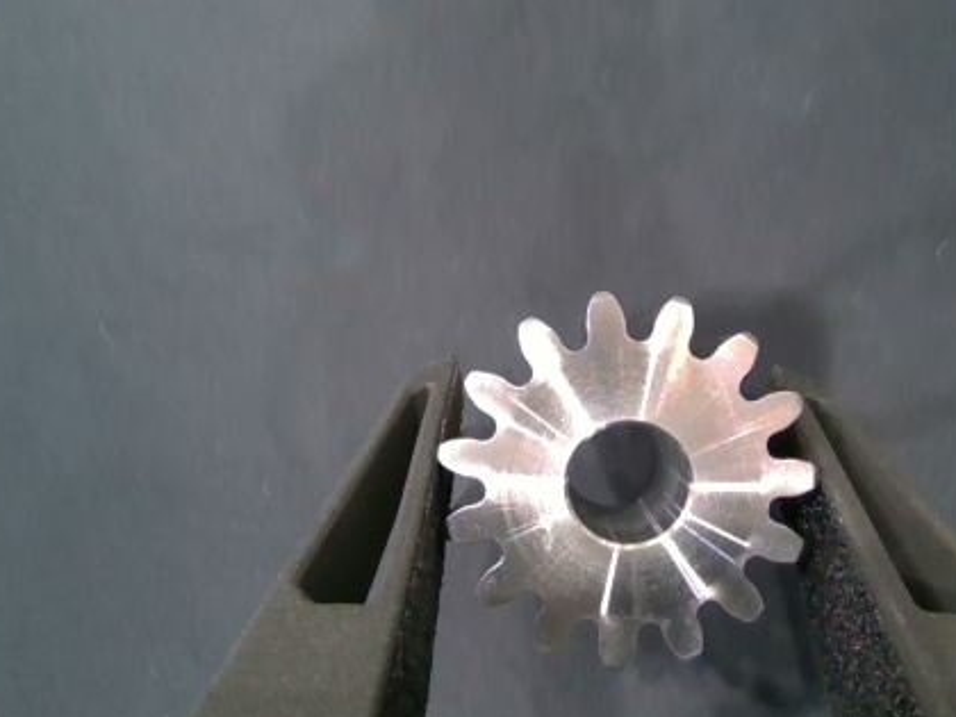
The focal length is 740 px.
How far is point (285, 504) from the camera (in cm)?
17.2
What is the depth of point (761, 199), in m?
0.16
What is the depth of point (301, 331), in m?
0.17
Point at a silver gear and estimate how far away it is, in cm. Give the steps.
Pixel: (624, 567)
Edge pixels: (610, 298), (642, 622)
Span in the image = sqrt((642 - 610)**2 + (622 - 298)**2) = 326 px
Real span ~ 4.3 cm
Distance = focal length * real span / span in the image = 740 * 4.3 / 326 = 9.8 cm
